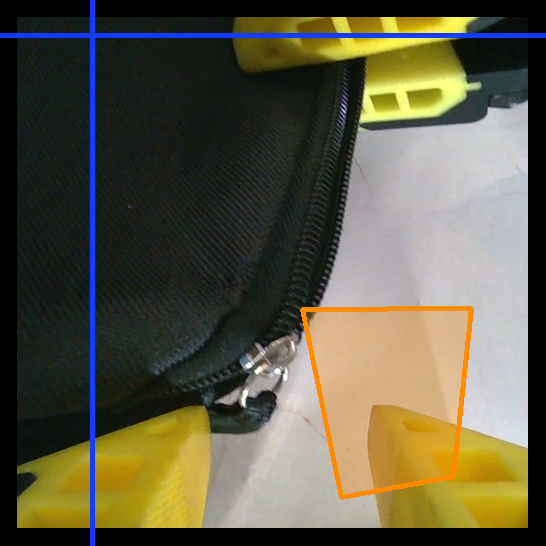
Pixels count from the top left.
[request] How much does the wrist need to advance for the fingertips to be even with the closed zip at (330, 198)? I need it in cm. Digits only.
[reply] 3.1
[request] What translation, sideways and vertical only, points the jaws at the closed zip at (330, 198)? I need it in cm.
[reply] right: 1.0 / up: 4.4
